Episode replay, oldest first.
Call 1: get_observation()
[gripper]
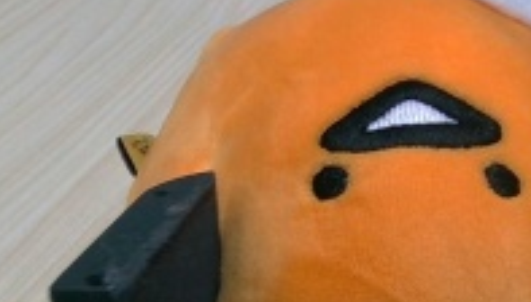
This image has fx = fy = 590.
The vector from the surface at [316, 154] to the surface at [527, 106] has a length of 3.5 cm.
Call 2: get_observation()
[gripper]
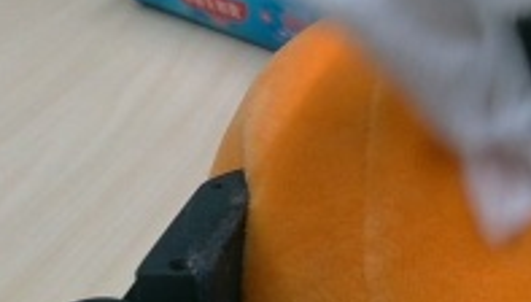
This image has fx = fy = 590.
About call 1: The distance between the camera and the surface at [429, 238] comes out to 7.7 cm.
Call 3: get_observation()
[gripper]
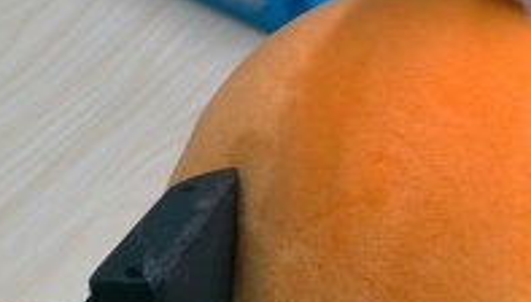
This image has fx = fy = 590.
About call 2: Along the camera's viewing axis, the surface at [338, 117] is 8.2 cm out.
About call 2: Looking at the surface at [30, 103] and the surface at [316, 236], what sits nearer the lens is the surface at [316, 236].
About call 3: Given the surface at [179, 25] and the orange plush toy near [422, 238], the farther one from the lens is the surface at [179, 25].
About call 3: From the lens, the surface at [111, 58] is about 29.6 cm away.
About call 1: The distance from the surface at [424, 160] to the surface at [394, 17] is 3.1 cm.
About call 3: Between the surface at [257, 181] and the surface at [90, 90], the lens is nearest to the surface at [257, 181].
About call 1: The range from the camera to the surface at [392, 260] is 7.7 cm.
